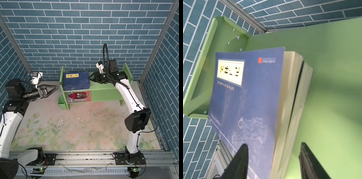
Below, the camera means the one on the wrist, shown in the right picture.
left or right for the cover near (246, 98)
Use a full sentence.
To grasp the cover near (246, 98), the jaws have to slide left.
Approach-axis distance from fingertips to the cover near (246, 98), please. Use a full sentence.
Along the tool axis, the cover near (246, 98) sits beyond the tool tip by 2.6 inches.
